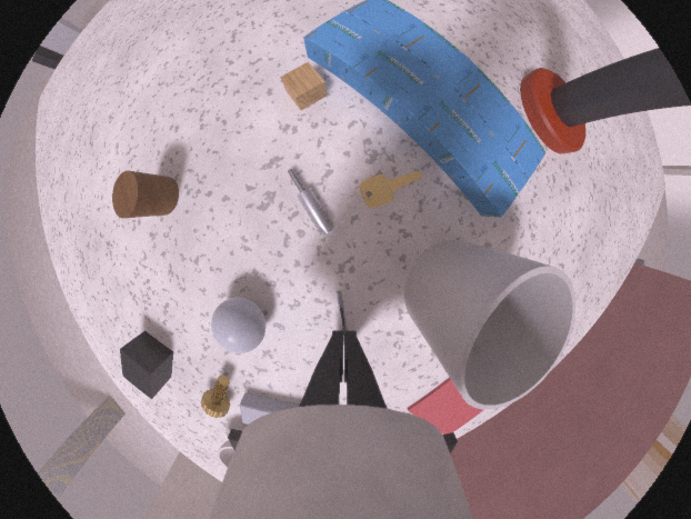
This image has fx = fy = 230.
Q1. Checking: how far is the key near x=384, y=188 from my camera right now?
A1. around 15.0 cm

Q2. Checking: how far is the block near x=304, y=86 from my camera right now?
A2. around 11.8 cm

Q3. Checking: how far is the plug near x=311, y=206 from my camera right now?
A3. around 14.4 cm

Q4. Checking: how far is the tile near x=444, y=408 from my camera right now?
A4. around 19.0 cm

